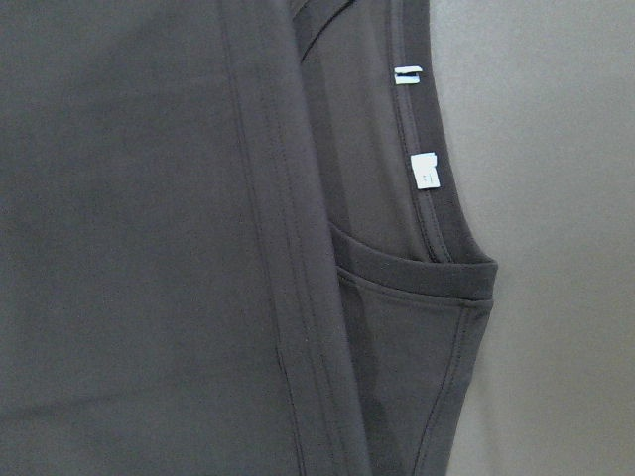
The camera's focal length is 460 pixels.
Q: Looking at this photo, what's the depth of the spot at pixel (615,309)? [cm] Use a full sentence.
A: The camera sees the spot at pixel (615,309) at a depth of 23.2 centimetres.
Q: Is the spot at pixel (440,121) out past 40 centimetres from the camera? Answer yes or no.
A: No.
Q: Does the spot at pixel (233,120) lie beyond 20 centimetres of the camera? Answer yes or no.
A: Yes.
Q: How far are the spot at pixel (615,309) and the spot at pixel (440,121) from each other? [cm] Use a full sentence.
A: The distance of the spot at pixel (615,309) from the spot at pixel (440,121) is about 13.2 centimetres.
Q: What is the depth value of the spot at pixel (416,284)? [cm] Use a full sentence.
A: Measured from the camera, the spot at pixel (416,284) is 23.7 centimetres away.
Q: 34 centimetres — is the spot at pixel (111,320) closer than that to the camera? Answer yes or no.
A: Yes.
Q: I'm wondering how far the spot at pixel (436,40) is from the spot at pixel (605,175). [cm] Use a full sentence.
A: The direct distance between the spot at pixel (605,175) and the spot at pixel (436,40) works out to 11.6 centimetres.
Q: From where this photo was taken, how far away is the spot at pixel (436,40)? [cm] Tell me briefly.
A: The depth of the spot at pixel (436,40) is 25.4 centimetres.
